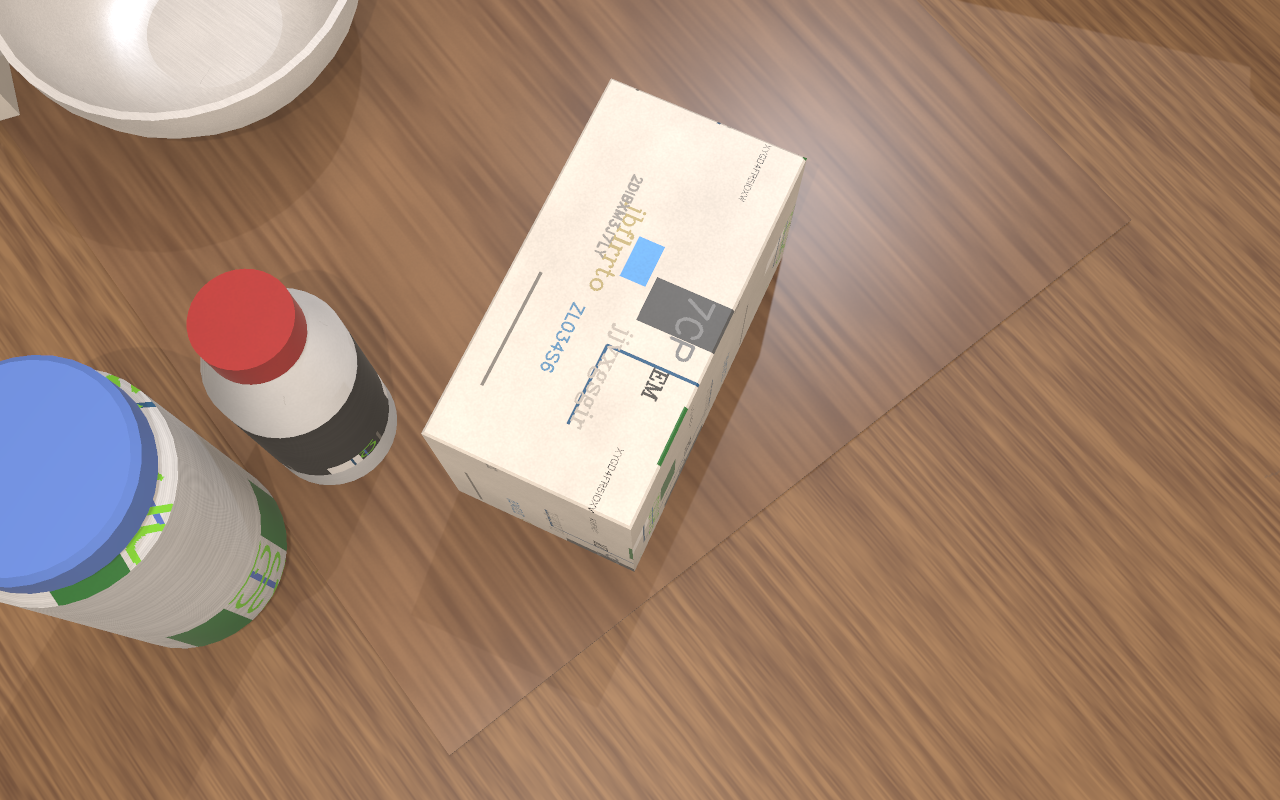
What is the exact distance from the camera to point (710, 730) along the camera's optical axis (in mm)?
419

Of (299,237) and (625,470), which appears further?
(299,237)

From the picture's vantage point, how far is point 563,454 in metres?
0.366

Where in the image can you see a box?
[617, 323]

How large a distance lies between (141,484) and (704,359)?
0.523 feet

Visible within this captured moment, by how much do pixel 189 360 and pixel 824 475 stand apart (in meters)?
0.233

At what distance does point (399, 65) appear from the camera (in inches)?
19.36

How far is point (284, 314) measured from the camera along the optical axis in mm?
348

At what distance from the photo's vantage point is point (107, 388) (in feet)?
1.045

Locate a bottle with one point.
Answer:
(291, 376)

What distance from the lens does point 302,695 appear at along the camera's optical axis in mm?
424

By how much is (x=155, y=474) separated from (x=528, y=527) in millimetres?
146

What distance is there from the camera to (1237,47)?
19.39 inches

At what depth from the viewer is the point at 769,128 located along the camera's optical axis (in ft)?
1.582

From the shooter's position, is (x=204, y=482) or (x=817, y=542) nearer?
(x=204, y=482)

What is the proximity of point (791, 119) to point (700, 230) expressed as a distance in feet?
0.390

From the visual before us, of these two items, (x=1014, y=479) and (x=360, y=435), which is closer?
(x=360, y=435)

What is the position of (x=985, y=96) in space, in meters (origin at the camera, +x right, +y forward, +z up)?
(0.133, 0.485, 0.117)

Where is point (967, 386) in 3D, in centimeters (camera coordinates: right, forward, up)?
(11.8, 45.3, 0.5)
